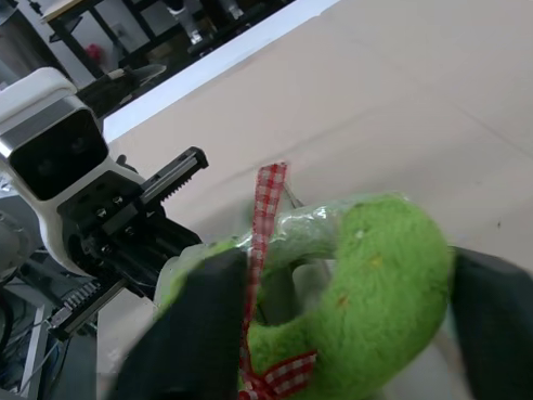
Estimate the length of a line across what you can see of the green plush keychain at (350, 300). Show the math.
True size ≈ 4.8 cm
Edges: (332, 202), (368, 396)
Apparent size = √((368 - 332)² + (396 - 202)²) = 197 px
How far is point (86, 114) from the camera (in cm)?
19.2
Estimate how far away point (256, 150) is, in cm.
46.1
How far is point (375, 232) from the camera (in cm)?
9.3
